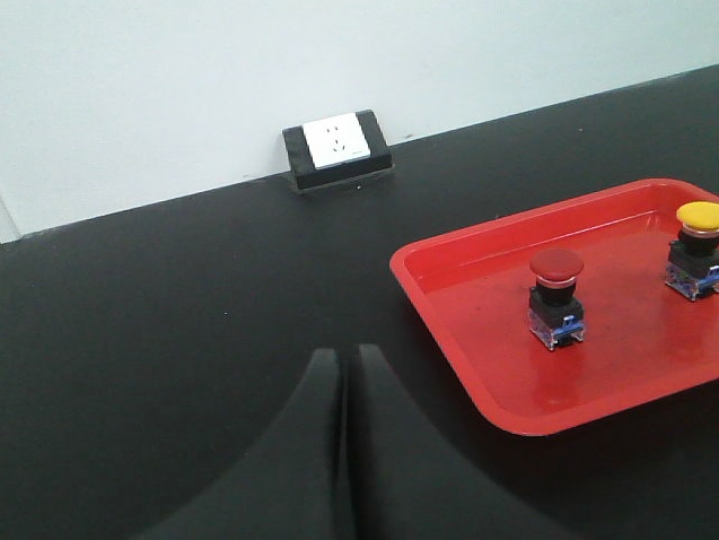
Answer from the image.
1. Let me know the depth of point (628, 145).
Seen from the camera, point (628, 145) lies at a depth of 76.9 cm.
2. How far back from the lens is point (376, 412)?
The camera sees point (376, 412) at a depth of 8.8 cm.
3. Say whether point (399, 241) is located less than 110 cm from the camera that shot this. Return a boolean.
True
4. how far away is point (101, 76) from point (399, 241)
The distance from point (399, 241) to point (101, 76) is 47.9 cm.
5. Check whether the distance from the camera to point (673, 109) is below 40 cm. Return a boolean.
False
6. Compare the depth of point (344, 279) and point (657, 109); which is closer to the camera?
Out of point (344, 279) and point (657, 109), closest to the camera is point (344, 279).
